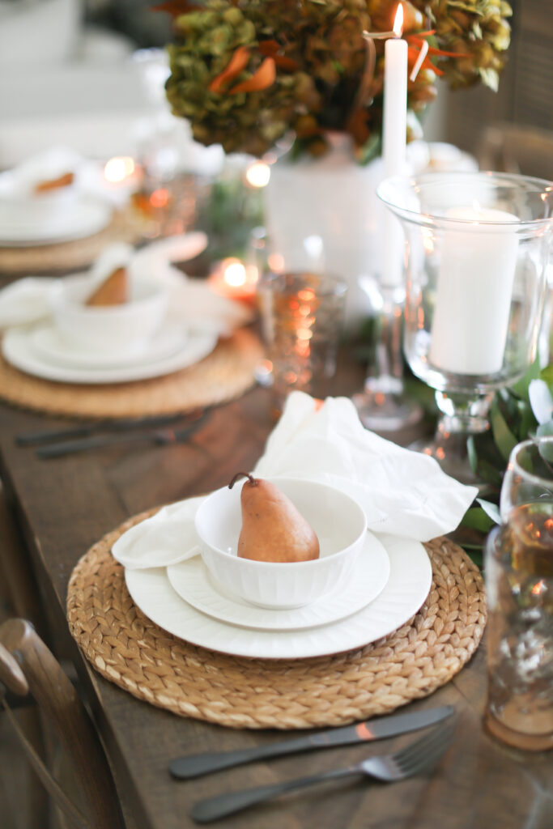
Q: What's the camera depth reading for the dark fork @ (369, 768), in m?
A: That's 1.021m.
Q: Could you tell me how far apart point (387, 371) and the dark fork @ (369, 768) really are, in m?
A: It's about 0.733m.
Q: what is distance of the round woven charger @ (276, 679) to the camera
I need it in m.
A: About 1.111m.
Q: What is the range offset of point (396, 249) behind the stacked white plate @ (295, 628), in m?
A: 0.414m.
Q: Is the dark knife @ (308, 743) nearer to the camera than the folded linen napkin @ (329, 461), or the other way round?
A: I'd say the dark knife.
